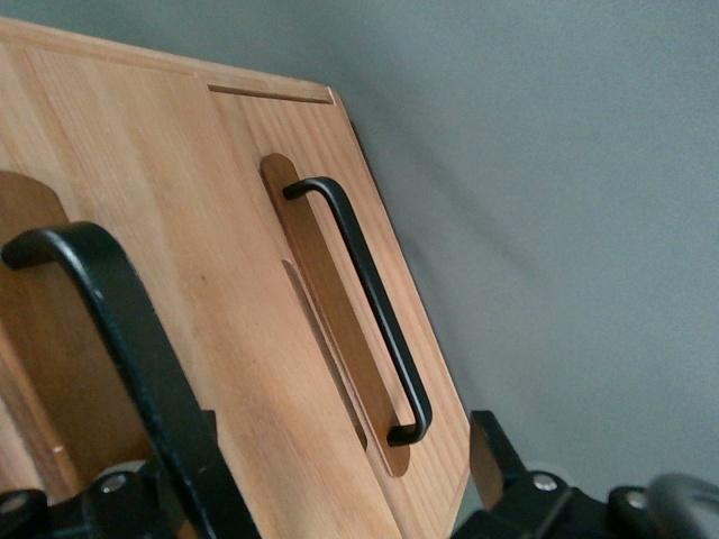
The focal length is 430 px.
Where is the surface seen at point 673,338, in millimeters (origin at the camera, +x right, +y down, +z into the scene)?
(221, 49, 307)

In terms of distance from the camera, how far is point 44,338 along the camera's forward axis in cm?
12.0

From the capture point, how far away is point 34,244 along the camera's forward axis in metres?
0.11

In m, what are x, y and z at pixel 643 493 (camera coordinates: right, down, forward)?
(0.058, 0.047, 0.089)

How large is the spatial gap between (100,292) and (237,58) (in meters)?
0.35

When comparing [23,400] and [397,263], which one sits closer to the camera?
[23,400]

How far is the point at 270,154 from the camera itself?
24.6 cm

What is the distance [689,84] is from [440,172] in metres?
0.16

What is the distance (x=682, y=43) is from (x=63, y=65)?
32.4cm

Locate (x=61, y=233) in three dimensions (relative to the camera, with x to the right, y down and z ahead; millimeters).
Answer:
(-71, -9, 101)

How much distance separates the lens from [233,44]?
0.39m

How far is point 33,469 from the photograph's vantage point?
113mm

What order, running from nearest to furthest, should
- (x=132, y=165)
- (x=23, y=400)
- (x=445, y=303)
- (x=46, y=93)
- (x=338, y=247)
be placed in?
(x=23, y=400), (x=46, y=93), (x=132, y=165), (x=338, y=247), (x=445, y=303)

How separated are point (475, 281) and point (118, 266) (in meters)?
0.29

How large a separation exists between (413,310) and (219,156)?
0.671 ft

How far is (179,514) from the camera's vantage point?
4.43 inches

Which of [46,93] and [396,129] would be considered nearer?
[46,93]

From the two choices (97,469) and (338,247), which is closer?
(97,469)

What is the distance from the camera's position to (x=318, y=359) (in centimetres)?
22.6

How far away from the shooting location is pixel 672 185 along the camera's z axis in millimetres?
281

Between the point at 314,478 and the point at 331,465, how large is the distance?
15 millimetres

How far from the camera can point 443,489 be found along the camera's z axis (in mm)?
305

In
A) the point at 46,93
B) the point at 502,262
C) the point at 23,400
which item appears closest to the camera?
the point at 23,400
